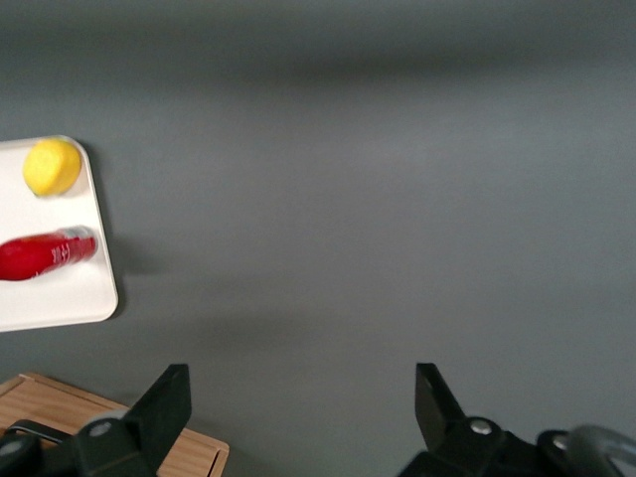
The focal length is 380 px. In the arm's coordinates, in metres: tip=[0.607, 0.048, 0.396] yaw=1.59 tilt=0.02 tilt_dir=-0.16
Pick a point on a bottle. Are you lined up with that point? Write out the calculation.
Bottle: pixel (27, 257)
Spot straight below the gripper: (317, 235)
Gap right in the image ≈ -0.331 m
Gap up in the image ≈ 0.000 m
Image right, in the arm's axes = (cos(yaw), sin(yaw)) = (cos(1.59), sin(1.59)) = (-0.019, 1.000)
Image up, in the arm's axes = (-sin(yaw), cos(yaw)) = (-1.000, -0.019)
Move = gap right × image right + gap up × image up = -0.331 × (-0.019, 1.000) + 0.000 × (-1.000, -0.019) = (0.006, -0.331) m
Goal = tip + move = (0.607, 0.048) + (0.006, -0.331) = (0.613, -0.283) m
Distance to move = √(0.006² + (-0.331)²) = 0.331 m
Lined up (within 0.02 m)? 0.331 ≥ 0.02, so no
